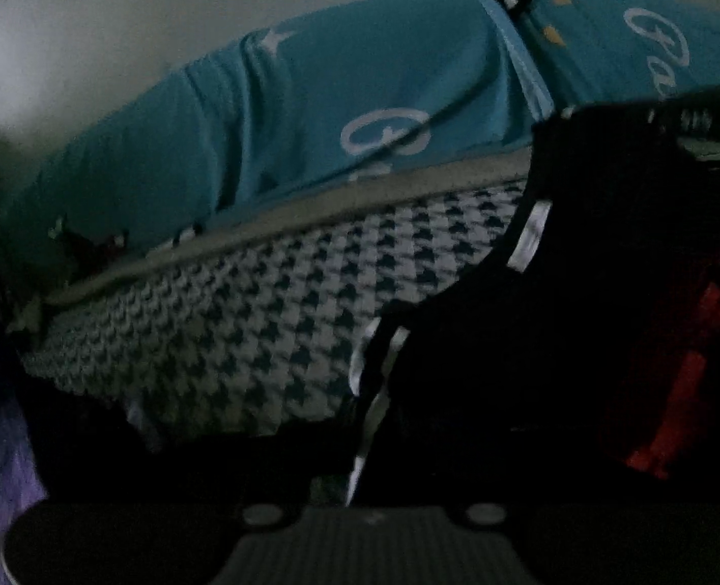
What's the distance between the blue-and-white houndstooth bedcover @ (242, 329) and point (303, 368)?
=> 2.4 inches.
what depth is the blue-and-white houndstooth bedcover @ (242, 329) at
=> 9.3 inches.
If I'm looking through this camera, how far away is point (293, 269)?
=> 10.5 inches.
I want to know how far point (427, 188) is from the camera.
=> 11.2 inches.
I want to know how far point (303, 368) is from the camera.
=> 7.9 inches.
